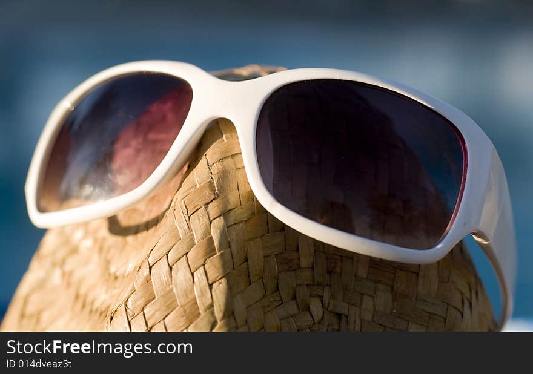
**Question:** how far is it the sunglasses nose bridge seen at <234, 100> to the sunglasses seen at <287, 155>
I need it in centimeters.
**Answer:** approximately 2.4 centimeters

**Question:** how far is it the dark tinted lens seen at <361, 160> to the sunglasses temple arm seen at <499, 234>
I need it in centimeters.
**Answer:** approximately 5.8 centimeters

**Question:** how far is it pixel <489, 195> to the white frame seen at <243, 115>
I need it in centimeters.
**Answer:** approximately 7.6 centimeters

